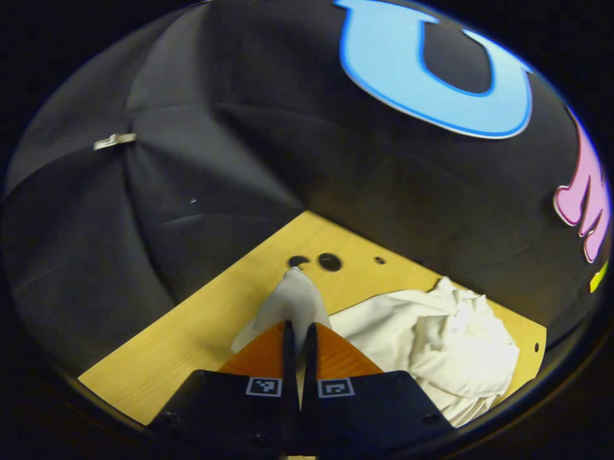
Next, the distance between the surface at 394,143 and the surface at 464,275. I need it in metres. Format: JSON
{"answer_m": 0.380}

Which is the more distant of the surface at 464,275 and the surface at 144,273? Format: JSON
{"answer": "surface at 144,273"}

whats closer to the camera the surface at 368,236 or the surface at 474,206
Format: JSON
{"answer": "surface at 474,206"}

For this photo, is the surface at 243,307 or the surface at 261,168 closer to the camera? Format: JSON
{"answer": "surface at 243,307"}

